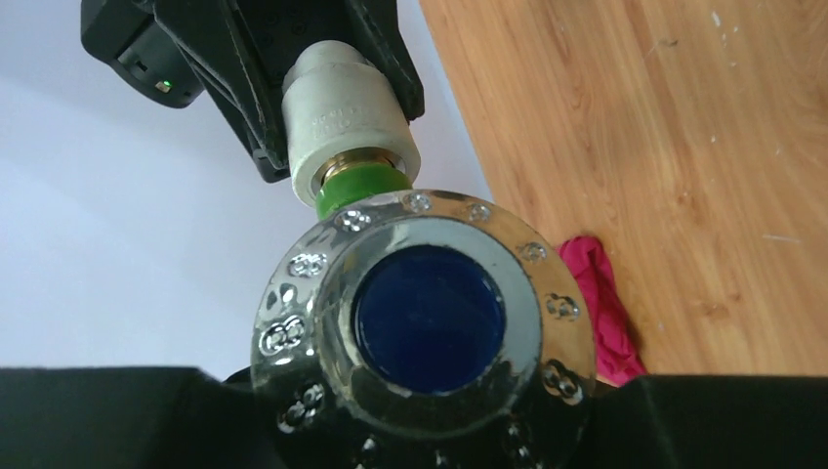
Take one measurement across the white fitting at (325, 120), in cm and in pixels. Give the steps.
True size ≈ 3.3 cm
Edges: (286, 130), (398, 103)
Size in the image = sqrt((398 - 286)^2 + (130 - 103)^2) = 115 px
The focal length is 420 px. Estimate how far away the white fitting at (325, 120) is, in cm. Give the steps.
Distance = focal length * true size / size in the image = 420 * 3.3 / 115 = 12.1 cm
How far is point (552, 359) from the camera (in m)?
0.071
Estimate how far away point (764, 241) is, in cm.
25.7
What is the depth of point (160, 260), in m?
0.684
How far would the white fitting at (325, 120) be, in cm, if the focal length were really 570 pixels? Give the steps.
Distance = focal length * true size / size in the image = 570 * 3.3 / 115 = 16.4 cm
